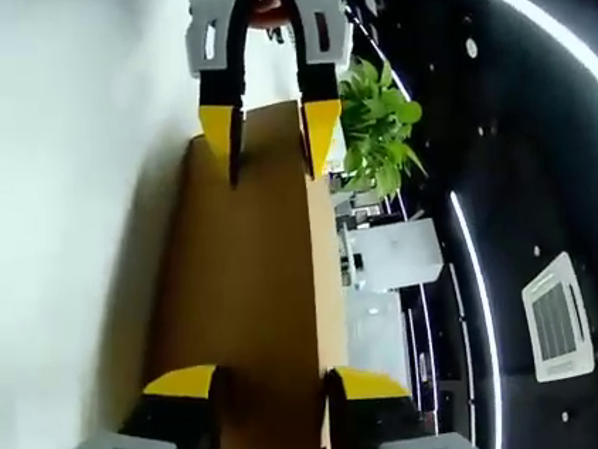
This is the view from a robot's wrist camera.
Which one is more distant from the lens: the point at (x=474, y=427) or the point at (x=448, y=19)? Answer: The point at (x=474, y=427), I'd say.
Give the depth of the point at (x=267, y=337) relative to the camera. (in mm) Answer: I'd estimate 123 mm.
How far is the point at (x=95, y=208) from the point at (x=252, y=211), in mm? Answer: About 86 mm.
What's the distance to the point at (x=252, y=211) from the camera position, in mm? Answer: Approximately 168 mm.
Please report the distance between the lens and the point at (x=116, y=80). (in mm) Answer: Estimated at 143 mm.
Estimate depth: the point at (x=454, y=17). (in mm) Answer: Estimated at 2757 mm.
